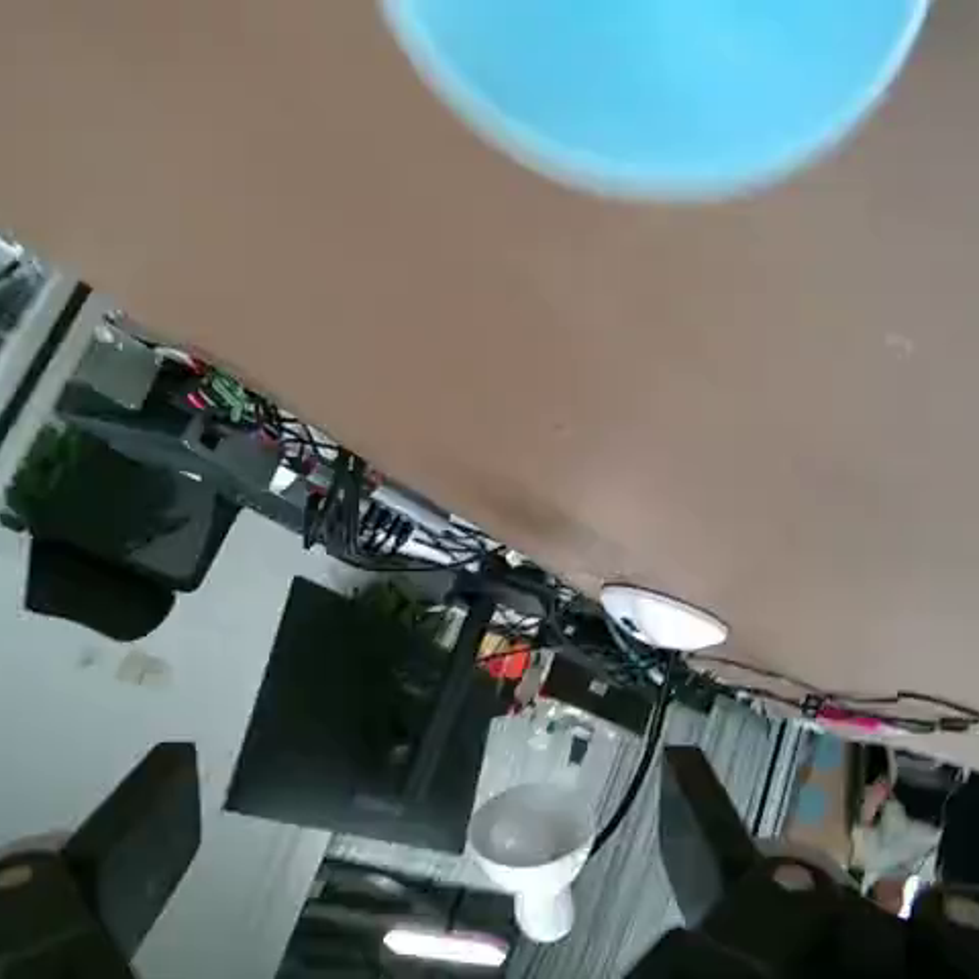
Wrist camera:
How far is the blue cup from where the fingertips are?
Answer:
16.6 cm
